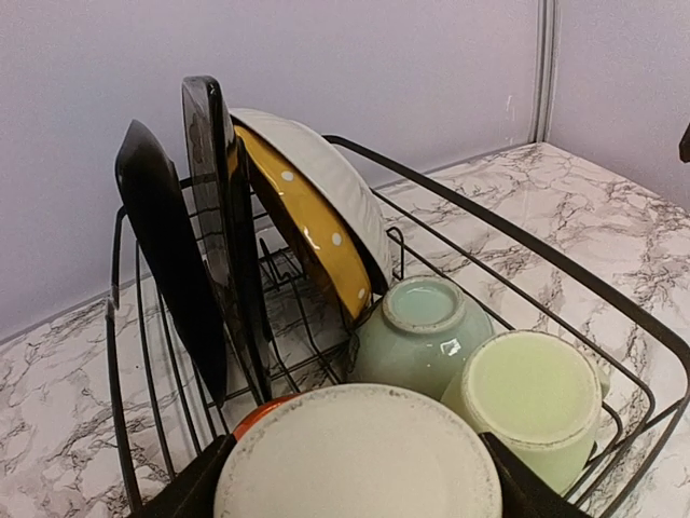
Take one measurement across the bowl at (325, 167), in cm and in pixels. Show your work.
Real span ≈ 13.2 cm
Edge pixels: (270, 113), (392, 264)
Apparent span = √((392 − 270)² + (264 − 113)²) = 194 px
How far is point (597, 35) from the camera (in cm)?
48.2
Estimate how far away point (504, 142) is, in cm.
67.4
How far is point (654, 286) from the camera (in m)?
0.316
